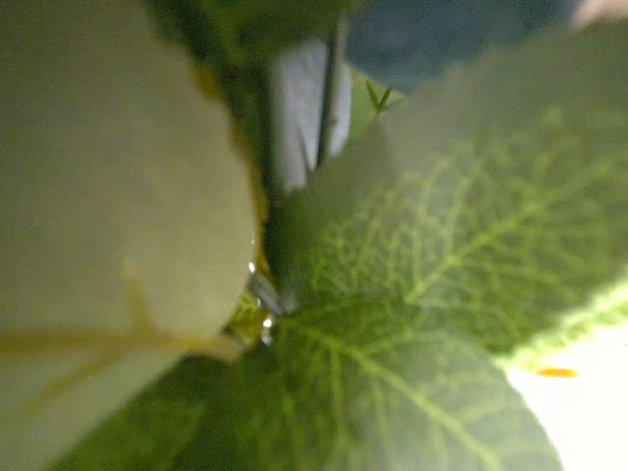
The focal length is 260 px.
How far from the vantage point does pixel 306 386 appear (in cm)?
6.1

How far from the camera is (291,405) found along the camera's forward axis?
0.06 meters

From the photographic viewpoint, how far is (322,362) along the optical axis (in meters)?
0.06

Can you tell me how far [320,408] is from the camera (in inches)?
2.29

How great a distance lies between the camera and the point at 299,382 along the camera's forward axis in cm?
6.2
